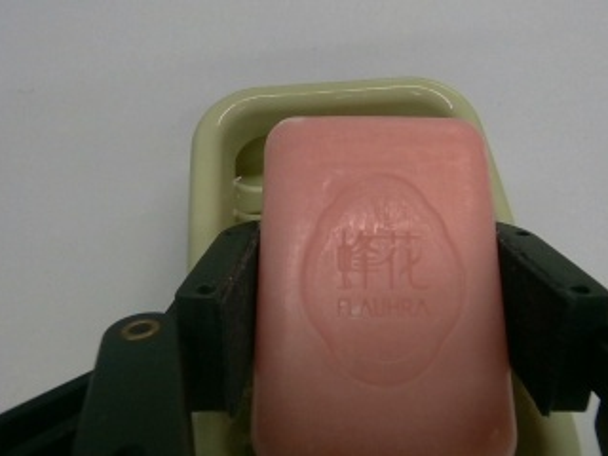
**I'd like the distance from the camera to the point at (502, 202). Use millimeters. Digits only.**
94

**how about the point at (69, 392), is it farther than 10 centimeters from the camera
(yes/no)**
No

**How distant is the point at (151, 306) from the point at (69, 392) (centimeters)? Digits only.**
7

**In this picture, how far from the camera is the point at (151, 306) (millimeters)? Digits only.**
131

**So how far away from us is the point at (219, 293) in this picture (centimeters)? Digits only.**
7

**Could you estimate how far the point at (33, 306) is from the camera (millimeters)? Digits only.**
133

